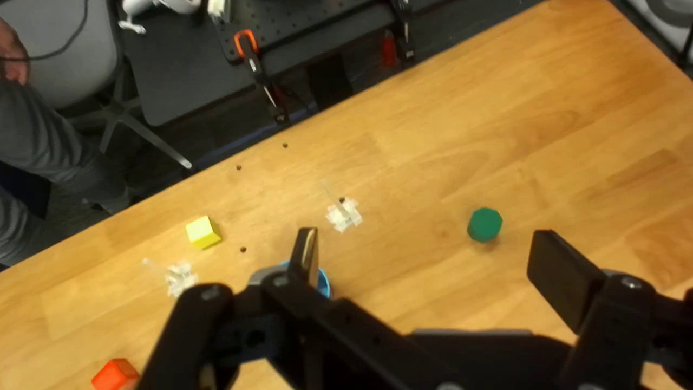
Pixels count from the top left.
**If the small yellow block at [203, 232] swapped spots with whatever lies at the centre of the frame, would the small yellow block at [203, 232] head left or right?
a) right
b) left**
a

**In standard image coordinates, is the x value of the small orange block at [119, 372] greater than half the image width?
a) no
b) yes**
a

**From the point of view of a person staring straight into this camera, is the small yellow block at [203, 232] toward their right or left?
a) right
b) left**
a

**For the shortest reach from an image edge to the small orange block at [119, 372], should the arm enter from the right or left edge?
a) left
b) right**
a

